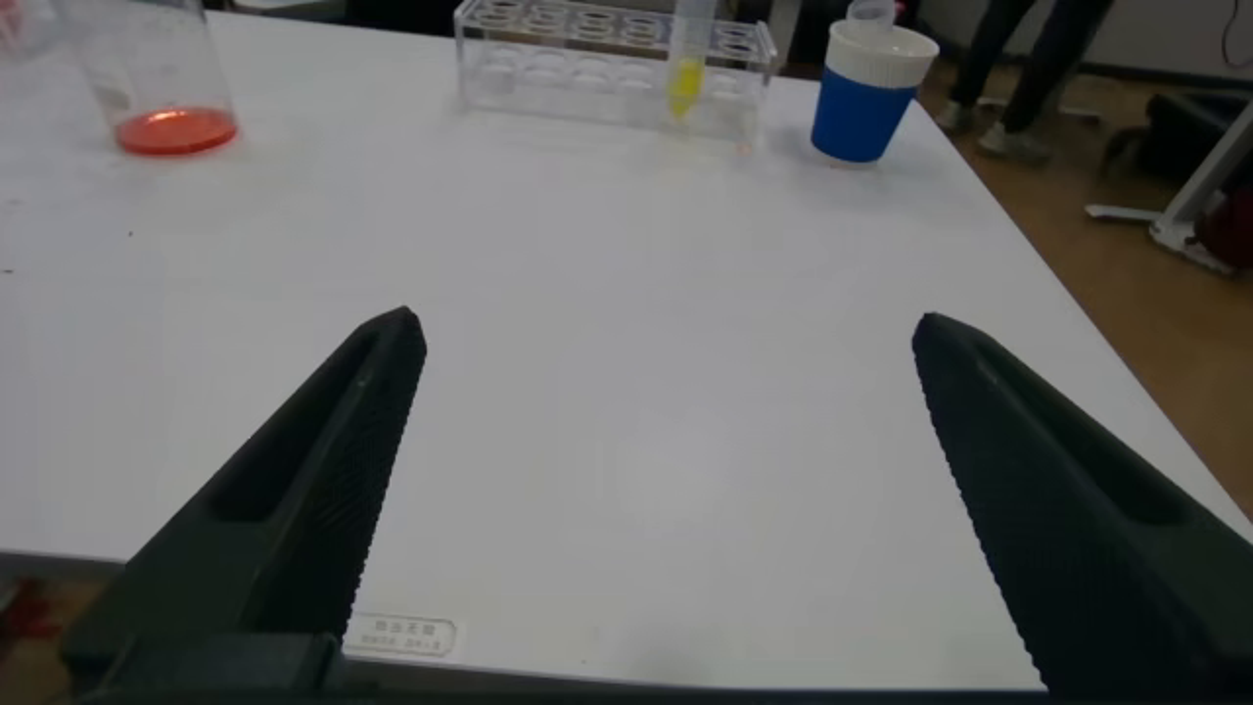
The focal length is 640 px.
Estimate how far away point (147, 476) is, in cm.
24.4
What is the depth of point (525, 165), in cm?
45.2
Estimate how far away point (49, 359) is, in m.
0.28
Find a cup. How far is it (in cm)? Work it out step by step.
Pixel: (881, 59)
Edge pixels: (820, 85), (911, 101)
Apparent span = sqrt((911 - 820)^2 + (101 - 85)^2) = 92 px
Actual span: about 6.5 cm
Distance from the camera = focal length * actual span / apparent span = 640 * 6.5 / 92 = 45.2 cm
